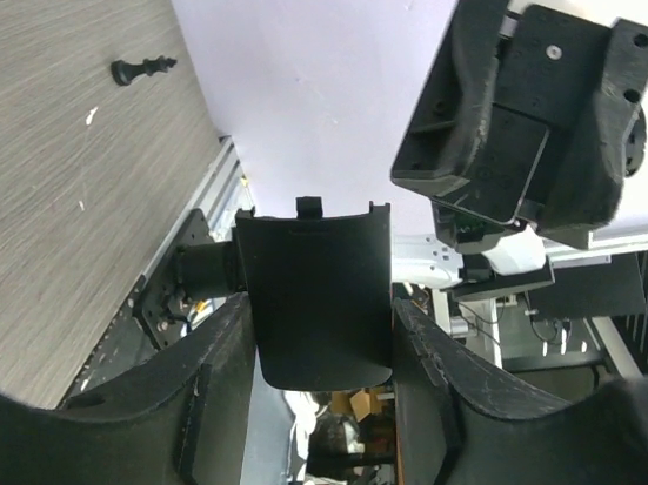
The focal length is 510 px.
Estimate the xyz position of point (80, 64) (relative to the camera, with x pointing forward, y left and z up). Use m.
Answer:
(0.456, 0.219, 0.161)

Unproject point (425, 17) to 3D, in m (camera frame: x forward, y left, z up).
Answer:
(0.688, -0.139, 0.309)

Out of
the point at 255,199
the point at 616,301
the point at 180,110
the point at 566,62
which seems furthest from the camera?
the point at 616,301

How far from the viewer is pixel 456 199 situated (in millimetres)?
233

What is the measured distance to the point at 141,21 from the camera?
22.78 inches

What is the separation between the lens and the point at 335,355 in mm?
137

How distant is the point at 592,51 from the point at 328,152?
59.6cm

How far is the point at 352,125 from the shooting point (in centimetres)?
78.0

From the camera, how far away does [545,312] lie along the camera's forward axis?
101.4 centimetres

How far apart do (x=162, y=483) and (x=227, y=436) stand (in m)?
0.04

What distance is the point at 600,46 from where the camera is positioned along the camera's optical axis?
0.23 metres

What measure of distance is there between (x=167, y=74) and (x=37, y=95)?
9.94 inches

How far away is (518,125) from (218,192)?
22.12 inches

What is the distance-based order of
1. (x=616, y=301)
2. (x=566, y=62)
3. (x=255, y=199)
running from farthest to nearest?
(x=616, y=301) > (x=255, y=199) > (x=566, y=62)

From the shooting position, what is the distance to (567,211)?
0.19 m

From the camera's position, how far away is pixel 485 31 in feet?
0.70

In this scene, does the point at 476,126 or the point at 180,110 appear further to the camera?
the point at 180,110

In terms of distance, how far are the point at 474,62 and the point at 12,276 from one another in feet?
1.07

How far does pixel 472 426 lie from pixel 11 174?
1.270ft

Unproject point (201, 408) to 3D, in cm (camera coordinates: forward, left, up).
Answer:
(8.7, 2.1, -2.8)

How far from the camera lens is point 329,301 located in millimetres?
131

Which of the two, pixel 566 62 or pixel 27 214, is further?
pixel 27 214

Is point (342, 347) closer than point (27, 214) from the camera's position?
Yes
